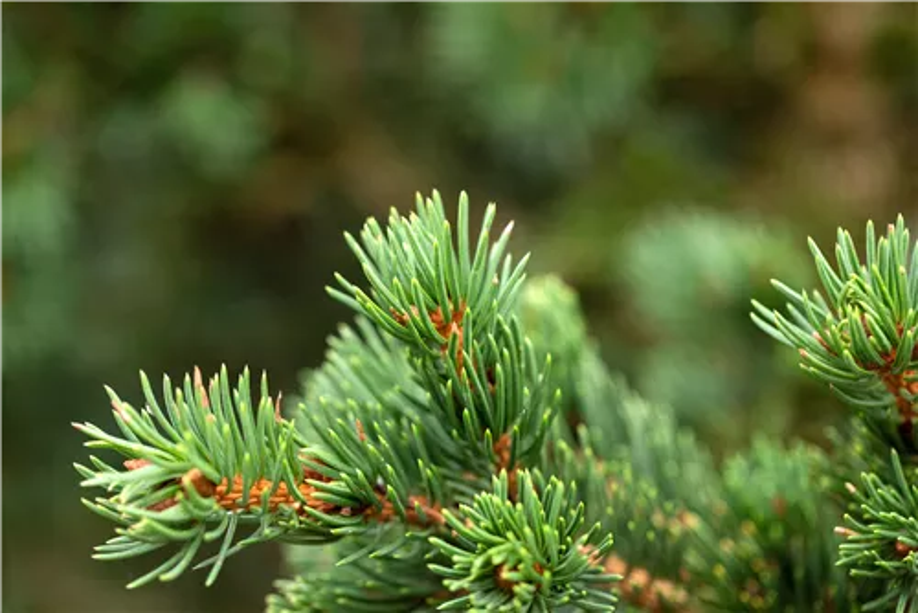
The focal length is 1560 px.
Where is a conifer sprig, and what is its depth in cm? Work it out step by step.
Pixel: (204, 476)
Endpoints: (76, 465), (358, 498)
Size in pixels = √((358 − 76)² + (498 − 465)²) = 284 px
Actual size ≈ 4.8 cm
Depth = focal length × actual size ÷ size in pixels = 1560 × 4.8 ÷ 284 = 26.4 cm
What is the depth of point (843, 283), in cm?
26.9
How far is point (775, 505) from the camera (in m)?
0.338
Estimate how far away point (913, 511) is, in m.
0.275
